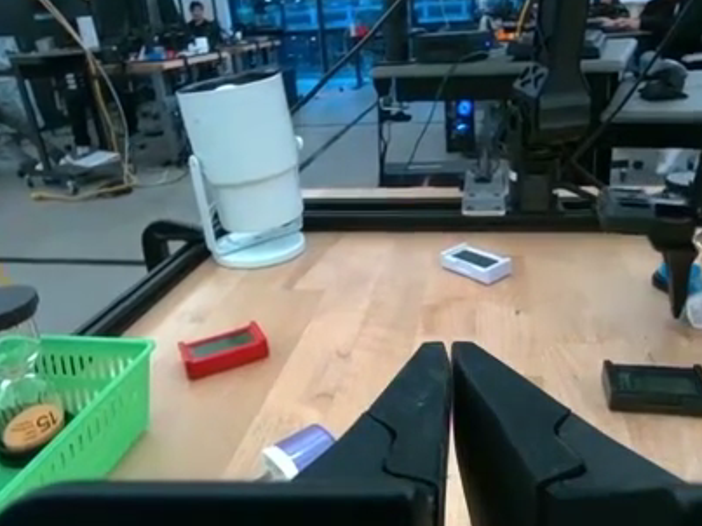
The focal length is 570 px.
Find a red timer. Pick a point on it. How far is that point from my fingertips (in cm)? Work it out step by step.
Where the fingertips would meet: pixel (443, 360), depth ~ 11.0 cm
Red timer: pixel (215, 354), depth ~ 41.7 cm
Ahead = object depth - fingertip depth = 41.7 - 11.0 = 30.7 cm
Right of the fingertips ~ -14.0 cm
Down from the fingertips ~ 5.0 cm
Distance = sqrt(ahead**2 + right**2 + down**2) = sqrt(30.7**2 + (-14.0)**2 + 5.0**2) = 34.1 cm
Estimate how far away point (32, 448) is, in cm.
33.4
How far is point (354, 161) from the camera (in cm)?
373.9
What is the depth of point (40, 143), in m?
3.786
